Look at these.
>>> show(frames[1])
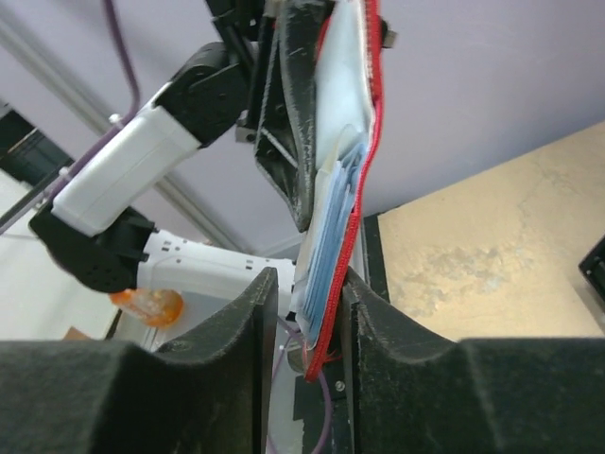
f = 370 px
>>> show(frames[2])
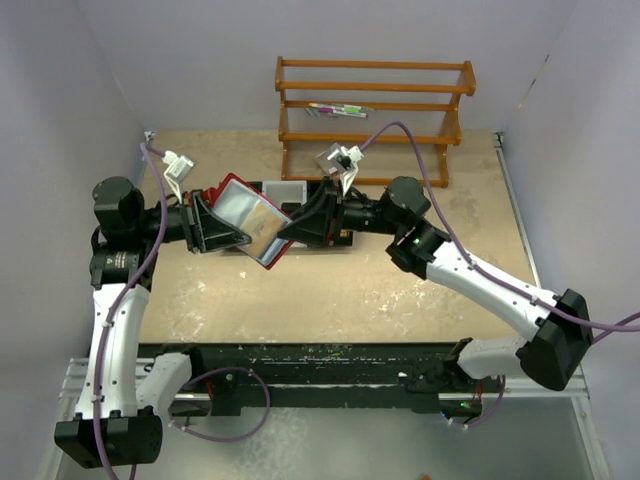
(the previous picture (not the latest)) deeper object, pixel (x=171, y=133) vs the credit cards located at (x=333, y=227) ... pixel (x=171, y=133)
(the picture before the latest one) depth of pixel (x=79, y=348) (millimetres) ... 34
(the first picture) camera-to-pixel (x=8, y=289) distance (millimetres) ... 2314
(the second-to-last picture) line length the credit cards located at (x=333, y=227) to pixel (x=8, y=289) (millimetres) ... 2916
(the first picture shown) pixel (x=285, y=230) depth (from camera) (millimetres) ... 832
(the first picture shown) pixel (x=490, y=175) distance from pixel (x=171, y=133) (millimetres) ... 539
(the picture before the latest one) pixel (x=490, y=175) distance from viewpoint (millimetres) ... 642
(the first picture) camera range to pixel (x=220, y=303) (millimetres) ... 823
